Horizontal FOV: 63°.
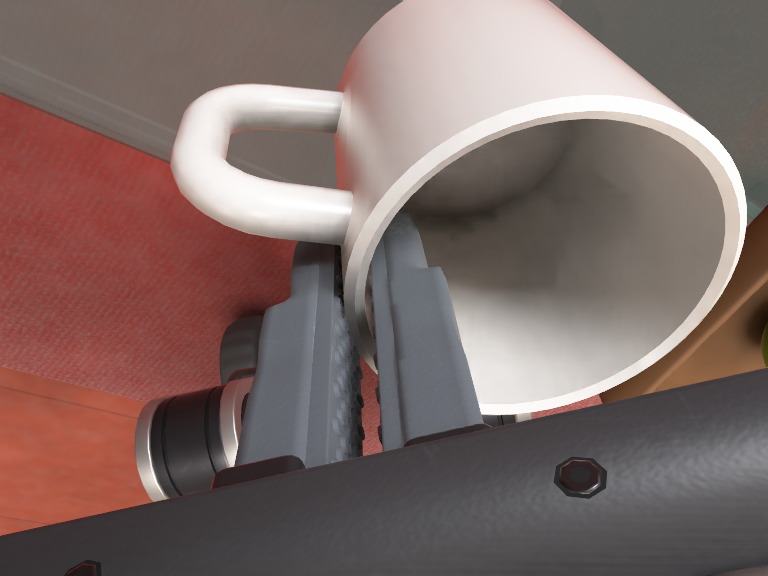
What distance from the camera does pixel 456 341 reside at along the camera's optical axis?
100mm

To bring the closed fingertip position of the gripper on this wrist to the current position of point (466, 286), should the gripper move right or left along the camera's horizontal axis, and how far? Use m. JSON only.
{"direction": "right", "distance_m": 0.029}

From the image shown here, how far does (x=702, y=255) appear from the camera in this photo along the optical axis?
5.17 inches

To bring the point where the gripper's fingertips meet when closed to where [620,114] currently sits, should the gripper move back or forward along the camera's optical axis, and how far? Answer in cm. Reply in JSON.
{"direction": "back", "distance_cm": 5.2}

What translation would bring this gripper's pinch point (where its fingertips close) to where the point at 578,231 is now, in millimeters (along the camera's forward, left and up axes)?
(23, -60, 8)

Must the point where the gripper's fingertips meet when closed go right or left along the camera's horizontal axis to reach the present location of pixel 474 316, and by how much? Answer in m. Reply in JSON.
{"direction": "right", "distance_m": 0.030}

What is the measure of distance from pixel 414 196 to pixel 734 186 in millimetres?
101

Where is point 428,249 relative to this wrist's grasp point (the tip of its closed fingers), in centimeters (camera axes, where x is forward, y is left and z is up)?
(3.6, -1.9, 0.4)

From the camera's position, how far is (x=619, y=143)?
16.1 centimetres

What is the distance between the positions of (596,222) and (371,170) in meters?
0.08

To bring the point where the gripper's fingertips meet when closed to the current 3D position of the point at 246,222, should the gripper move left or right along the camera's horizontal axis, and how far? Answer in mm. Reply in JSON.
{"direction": "left", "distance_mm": 21}

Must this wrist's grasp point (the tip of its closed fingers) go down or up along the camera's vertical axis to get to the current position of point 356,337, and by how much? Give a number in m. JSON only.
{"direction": "down", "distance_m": 0.018}

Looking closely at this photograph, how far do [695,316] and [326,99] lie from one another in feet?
0.33

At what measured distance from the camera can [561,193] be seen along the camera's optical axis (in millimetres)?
188

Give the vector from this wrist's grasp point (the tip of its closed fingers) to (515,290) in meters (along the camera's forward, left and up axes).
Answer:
(0.024, -0.042, -0.008)

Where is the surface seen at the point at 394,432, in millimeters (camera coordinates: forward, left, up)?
(87, -1, -20)

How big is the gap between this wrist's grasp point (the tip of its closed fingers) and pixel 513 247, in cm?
5.7

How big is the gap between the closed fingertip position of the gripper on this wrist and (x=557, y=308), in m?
0.06

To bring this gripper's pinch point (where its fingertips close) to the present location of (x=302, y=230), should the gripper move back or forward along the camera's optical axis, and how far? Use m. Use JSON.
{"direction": "back", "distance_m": 0.032}

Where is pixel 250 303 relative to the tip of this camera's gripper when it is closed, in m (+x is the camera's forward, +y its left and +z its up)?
(0.803, 0.199, -0.031)
